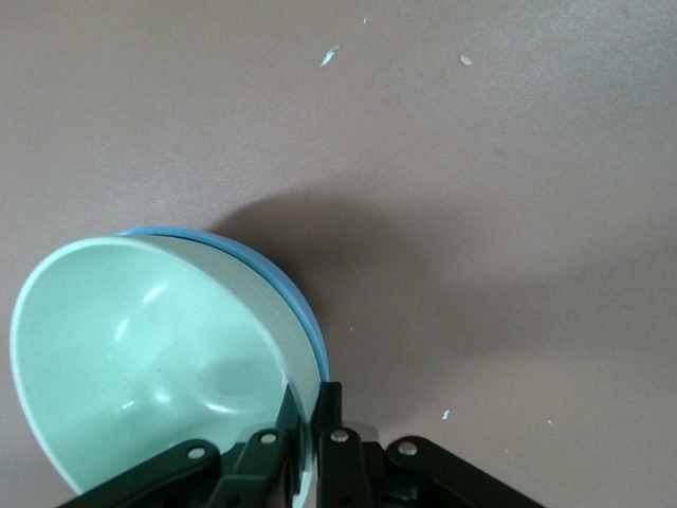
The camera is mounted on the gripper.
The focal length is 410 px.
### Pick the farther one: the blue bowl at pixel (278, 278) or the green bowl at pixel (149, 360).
The green bowl

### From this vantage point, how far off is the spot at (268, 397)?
~18.8 cm

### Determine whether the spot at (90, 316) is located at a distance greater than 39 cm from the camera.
No

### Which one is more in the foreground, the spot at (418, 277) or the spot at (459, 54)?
The spot at (459, 54)

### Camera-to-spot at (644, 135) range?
~16.2 cm

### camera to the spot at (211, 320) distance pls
~18.2 cm

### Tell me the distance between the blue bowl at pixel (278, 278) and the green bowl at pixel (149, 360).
~7.7 cm

